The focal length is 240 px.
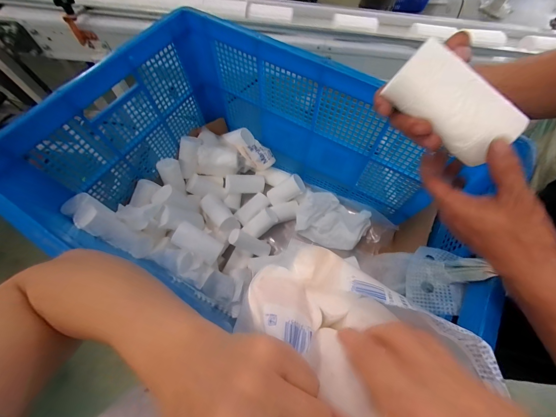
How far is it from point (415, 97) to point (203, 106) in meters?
0.681

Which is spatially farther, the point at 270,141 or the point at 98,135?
the point at 270,141

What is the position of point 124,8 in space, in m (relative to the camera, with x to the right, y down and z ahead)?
(-0.448, -0.584, 0.709)

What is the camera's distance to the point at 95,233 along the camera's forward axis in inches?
20.13

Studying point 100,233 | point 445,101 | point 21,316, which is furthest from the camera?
point 100,233

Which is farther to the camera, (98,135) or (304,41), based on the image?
(304,41)

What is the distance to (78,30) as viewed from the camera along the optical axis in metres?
0.646

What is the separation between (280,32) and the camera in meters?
0.725

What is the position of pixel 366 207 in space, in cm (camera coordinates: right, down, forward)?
(29.2, -0.5, 79.8)

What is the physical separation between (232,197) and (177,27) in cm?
49.4

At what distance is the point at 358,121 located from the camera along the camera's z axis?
0.555 m

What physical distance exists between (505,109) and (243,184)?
2.382ft

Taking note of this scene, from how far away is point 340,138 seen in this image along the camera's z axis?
2.045 feet

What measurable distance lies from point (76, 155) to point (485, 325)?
2.509 ft

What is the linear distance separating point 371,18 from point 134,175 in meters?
0.825

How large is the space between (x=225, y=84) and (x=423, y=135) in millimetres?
601

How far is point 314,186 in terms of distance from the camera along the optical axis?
86.5 centimetres

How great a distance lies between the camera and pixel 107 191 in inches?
24.68

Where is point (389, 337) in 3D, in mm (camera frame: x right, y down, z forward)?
(67, 77, 145)

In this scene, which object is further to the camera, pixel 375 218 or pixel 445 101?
pixel 375 218

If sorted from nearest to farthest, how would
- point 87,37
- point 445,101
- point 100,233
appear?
point 445,101, point 100,233, point 87,37

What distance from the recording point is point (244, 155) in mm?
827

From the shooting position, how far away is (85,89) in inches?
18.27
